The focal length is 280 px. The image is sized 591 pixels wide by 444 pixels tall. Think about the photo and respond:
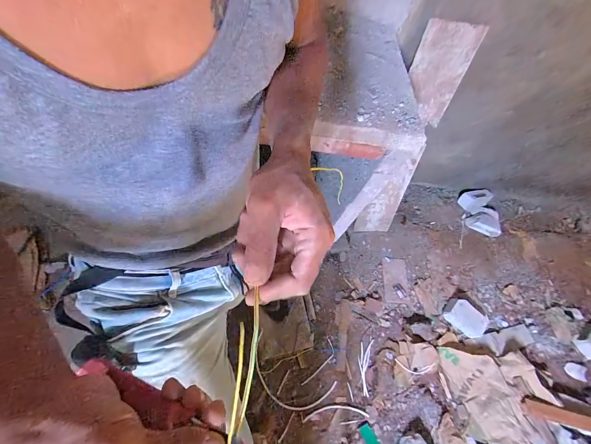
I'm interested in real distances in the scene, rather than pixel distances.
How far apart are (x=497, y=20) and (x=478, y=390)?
1530 millimetres

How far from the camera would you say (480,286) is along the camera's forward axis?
5.373ft

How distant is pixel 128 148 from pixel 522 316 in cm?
204.3

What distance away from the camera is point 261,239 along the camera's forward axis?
0.744ft

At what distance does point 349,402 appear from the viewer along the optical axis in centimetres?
122.7

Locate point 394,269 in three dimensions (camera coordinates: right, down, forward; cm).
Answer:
(56.1, 27.0, 156.4)

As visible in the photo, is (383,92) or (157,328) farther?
(383,92)

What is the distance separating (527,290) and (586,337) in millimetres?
329

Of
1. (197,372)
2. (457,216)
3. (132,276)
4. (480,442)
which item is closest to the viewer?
(132,276)

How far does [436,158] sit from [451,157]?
7.7 cm

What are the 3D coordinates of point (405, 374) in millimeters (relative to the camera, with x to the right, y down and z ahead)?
(525, 727, 1311)

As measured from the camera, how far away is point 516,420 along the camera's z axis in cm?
121.3

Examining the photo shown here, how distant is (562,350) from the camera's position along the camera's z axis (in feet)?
4.938

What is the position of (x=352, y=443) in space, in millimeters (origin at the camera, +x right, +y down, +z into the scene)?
(239, 935, 1156)

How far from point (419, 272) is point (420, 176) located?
0.628m

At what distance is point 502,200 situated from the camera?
1940 millimetres

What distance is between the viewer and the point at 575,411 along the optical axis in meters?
1.234

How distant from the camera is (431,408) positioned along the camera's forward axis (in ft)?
4.161

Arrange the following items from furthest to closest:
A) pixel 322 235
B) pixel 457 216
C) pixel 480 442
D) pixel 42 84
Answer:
pixel 457 216 > pixel 480 442 > pixel 322 235 > pixel 42 84

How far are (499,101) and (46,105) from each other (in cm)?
170.4

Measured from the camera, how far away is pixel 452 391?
1.308 m

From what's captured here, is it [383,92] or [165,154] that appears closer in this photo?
[165,154]
